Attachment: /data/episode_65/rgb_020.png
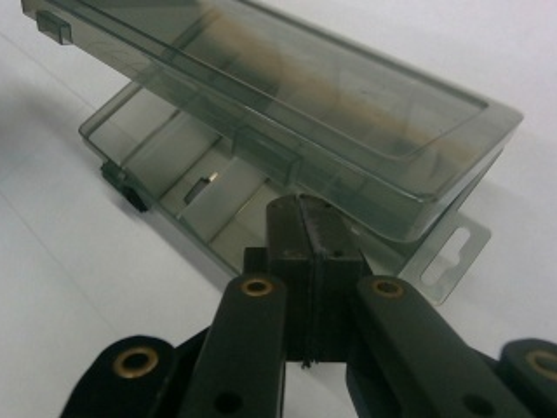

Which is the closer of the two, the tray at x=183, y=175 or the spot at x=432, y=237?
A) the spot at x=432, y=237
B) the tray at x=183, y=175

A

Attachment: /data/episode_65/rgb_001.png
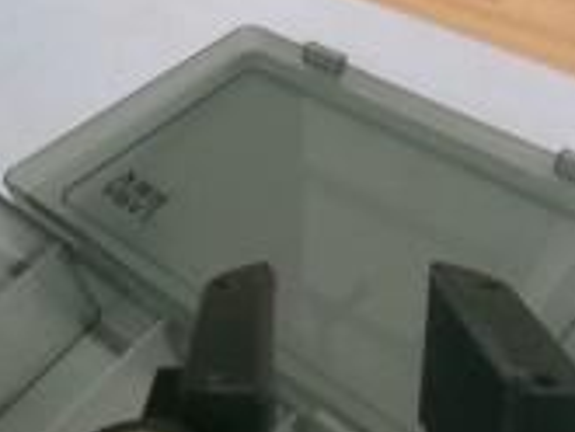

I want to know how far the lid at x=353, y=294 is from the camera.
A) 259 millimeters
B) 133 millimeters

A

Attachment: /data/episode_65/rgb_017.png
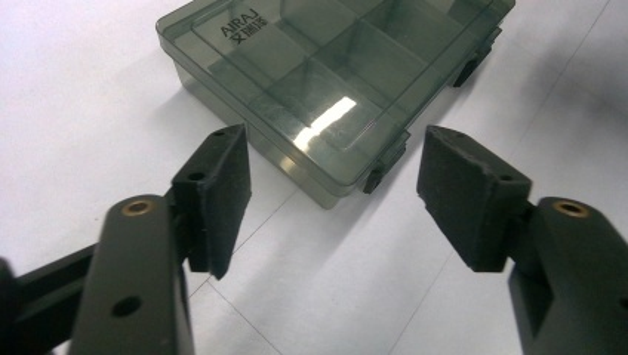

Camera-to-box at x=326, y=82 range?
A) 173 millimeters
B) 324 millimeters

A

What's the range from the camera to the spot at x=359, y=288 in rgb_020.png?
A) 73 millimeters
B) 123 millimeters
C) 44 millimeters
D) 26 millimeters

A

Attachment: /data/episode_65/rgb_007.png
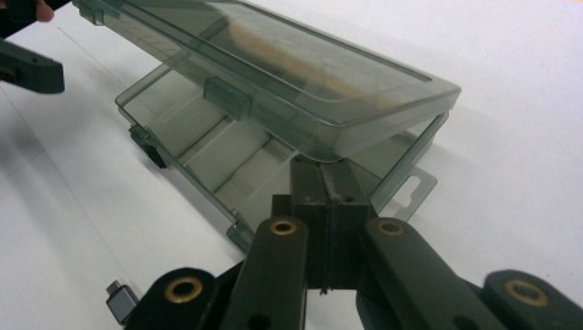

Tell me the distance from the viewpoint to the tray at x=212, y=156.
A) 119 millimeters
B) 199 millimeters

B

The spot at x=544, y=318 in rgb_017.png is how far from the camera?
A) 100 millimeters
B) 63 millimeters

B

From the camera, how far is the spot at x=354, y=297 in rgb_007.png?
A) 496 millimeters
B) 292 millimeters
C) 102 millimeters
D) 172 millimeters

D

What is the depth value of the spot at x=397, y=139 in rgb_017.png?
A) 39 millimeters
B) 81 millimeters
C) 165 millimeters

C

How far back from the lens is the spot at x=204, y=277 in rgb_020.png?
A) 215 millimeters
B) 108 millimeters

A

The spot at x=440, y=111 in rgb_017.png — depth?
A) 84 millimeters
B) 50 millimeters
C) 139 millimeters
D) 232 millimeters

D

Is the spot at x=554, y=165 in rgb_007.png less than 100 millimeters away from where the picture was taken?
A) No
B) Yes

A

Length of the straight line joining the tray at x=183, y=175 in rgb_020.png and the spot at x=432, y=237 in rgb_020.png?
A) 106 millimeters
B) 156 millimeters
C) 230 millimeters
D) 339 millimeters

B

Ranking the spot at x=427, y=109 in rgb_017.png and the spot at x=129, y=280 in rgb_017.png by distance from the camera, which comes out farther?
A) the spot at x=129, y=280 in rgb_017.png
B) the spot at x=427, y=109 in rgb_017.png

B

